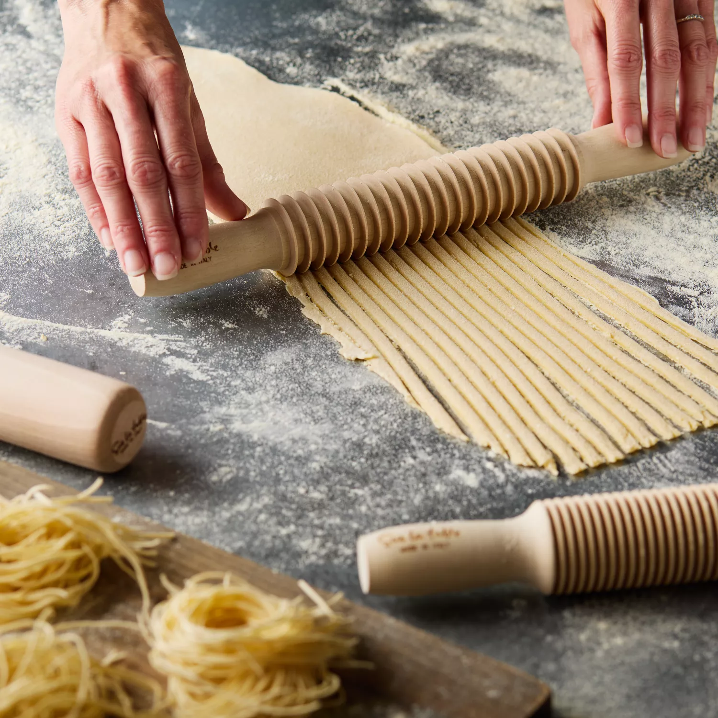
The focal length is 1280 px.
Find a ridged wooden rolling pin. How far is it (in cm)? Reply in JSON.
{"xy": [410, 207], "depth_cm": 67.1}
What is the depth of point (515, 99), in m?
0.826
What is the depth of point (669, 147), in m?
0.718
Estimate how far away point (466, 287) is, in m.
0.660
